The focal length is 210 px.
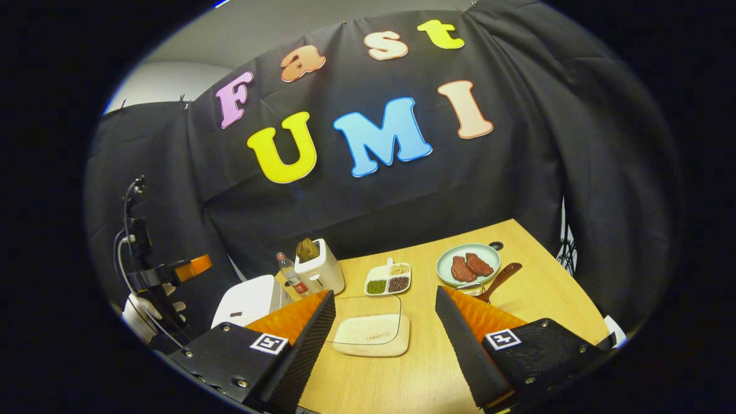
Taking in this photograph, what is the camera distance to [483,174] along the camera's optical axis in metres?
0.748

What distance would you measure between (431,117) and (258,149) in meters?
0.792

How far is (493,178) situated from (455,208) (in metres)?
0.227

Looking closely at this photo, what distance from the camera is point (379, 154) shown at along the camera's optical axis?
0.810 meters

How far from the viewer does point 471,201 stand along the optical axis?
79.1 cm

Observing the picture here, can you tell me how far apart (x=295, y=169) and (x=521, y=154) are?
998 millimetres

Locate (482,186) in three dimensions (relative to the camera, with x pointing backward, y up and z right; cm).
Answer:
(-76.2, 9.8, 47.9)

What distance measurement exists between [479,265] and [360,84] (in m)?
0.897

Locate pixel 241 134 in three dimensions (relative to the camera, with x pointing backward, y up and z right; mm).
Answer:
(-821, 410, -644)

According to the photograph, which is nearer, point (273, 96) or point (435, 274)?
point (435, 274)

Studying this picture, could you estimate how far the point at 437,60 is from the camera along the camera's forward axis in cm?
64.8

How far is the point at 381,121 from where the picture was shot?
768mm

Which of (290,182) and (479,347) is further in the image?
(290,182)

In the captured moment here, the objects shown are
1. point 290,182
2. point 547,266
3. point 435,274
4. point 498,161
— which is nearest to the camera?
point 547,266

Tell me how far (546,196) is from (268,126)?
1.325m

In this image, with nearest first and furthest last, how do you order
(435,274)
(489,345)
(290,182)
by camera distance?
1. (489,345)
2. (435,274)
3. (290,182)

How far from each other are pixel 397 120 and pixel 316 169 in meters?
0.415

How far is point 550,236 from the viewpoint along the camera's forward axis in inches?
26.68

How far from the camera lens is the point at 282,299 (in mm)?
497

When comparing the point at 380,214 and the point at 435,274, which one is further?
the point at 380,214

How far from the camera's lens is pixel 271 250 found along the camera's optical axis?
97.4 cm

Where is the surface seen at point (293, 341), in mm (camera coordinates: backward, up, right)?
(-72, -72, -37)

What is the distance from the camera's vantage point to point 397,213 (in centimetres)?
86.8
